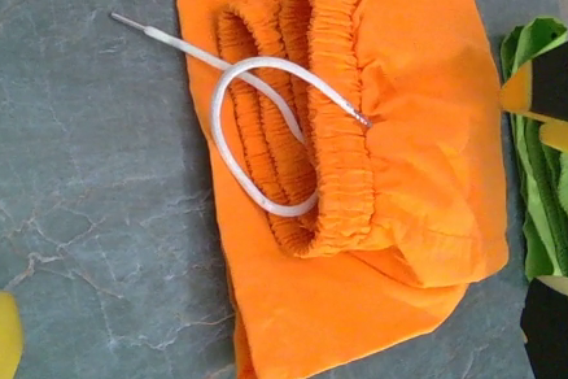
**Question:** Quick check: if the gripper pushes 120 mm straight ahead, do the fingertips go beyond the white drawstring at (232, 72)?
1. No
2. Yes
**Answer:** 1

**Question:** Considering only the vertical axis of the image, is the fabric at (422, 158) down or up from the white drawstring?
1. up
2. down
**Answer:** 2

**Question:** Looking across the image horizontally, which side of the gripper fingers is the white drawstring on?
1. right
2. left
**Answer:** 2

